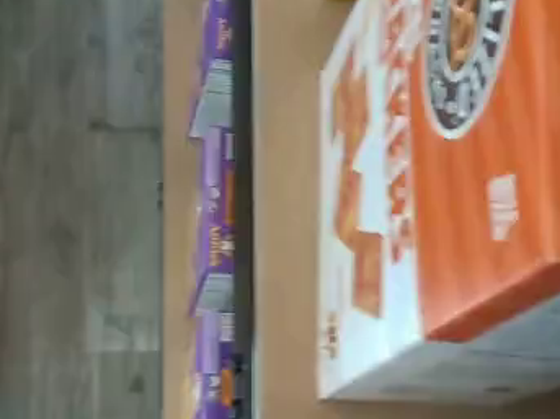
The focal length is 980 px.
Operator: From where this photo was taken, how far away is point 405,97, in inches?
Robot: 11.0 inches or so.
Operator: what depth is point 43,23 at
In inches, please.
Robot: The depth is 46.2 inches.
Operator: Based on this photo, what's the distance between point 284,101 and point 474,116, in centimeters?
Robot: They're about 19.3 centimeters apart.
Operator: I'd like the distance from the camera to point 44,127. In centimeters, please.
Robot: 113.4 centimeters.
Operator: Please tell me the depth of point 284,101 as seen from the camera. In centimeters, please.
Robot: Roughly 41.2 centimeters.
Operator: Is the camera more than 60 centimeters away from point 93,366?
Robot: Yes.
